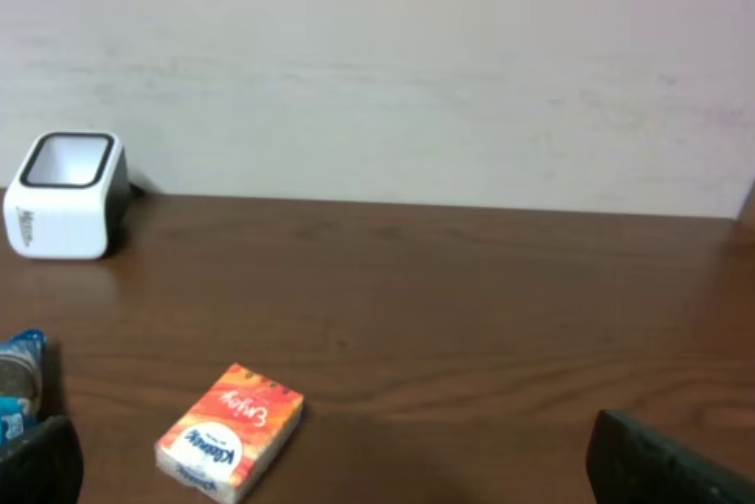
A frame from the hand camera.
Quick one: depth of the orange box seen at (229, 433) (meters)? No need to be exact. Around 0.27 meters
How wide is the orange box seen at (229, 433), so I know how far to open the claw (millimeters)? Around 73 millimeters
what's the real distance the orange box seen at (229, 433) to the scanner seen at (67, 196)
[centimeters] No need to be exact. Around 28 centimeters
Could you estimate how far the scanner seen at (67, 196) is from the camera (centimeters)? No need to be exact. Around 43 centimeters
